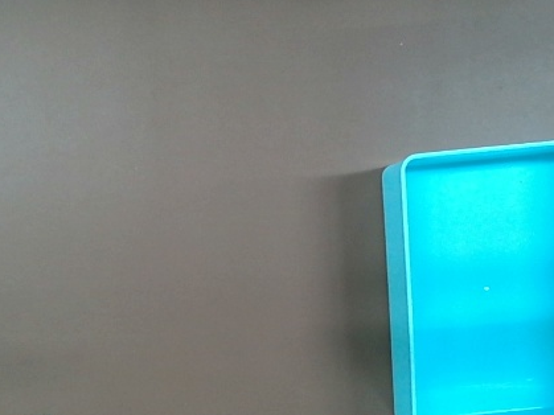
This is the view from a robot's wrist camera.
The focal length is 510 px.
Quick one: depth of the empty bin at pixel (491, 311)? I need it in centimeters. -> 59.3 centimeters
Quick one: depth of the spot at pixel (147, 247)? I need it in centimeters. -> 56.4 centimeters
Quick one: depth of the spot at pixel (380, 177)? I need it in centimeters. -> 57.9 centimeters
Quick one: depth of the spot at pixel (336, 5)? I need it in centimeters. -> 56.7 centimeters
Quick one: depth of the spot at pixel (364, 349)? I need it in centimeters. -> 58.6 centimeters
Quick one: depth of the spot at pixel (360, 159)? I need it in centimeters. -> 57.6 centimeters
